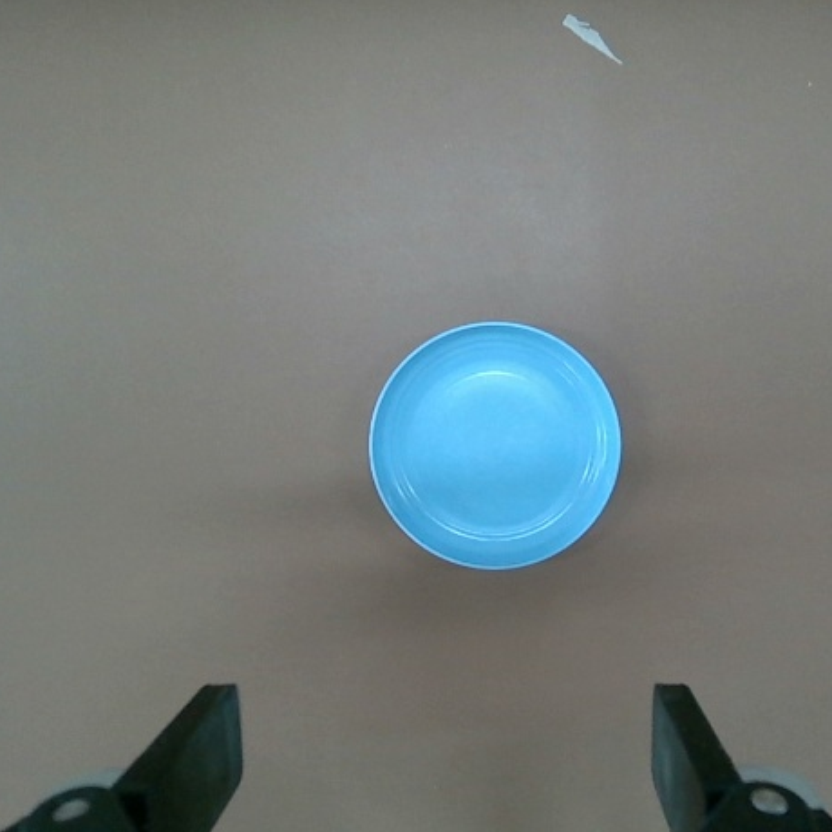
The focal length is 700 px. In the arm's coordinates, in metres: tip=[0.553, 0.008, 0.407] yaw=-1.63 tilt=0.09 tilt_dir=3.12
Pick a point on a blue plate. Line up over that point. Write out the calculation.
Blue plate: at (496, 422)
Spot straight below the gripper: (477, 422)
Offset right in the image: about 0.015 m
Offset up in the image: about -0.001 m
Image right, in the arm's axes = (cos(yaw), sin(yaw)) = (cos(-1.63), sin(-1.63)) = (-0.059, -0.998)
Image up, in the arm's axes = (-sin(yaw), cos(yaw)) = (0.998, -0.059)
Move = offset right * image right + offset up * image up = 0.015 * (-0.059, -0.998) + (-0.001) * (0.998, -0.059) = (-0.002, -0.015) m
Goal = tip + move = (0.553, 0.008) + (-0.002, -0.015) = (0.551, -0.007) m
Length of the move = sqrt((-0.002)^2 + (-0.015)^2) = 0.015 m
Lined up before moving (within 0.02 m)? 0.015 < 0.02, so yes
